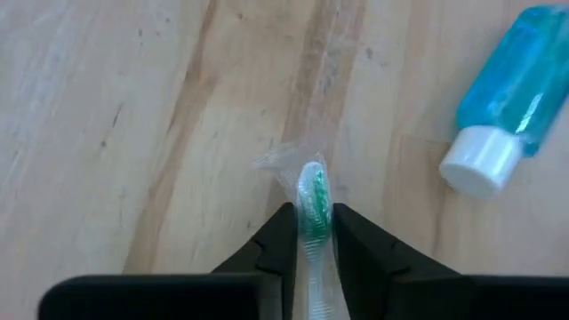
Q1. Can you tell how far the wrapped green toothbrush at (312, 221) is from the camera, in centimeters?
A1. Somewhere near 10.3 cm.

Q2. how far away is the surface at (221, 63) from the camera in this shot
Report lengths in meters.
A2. Approximately 0.127 m.

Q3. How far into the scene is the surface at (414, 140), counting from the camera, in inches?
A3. Maybe 5.0 in.

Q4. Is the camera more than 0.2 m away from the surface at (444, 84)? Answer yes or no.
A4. No

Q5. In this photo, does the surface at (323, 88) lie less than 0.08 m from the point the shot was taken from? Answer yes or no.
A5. No

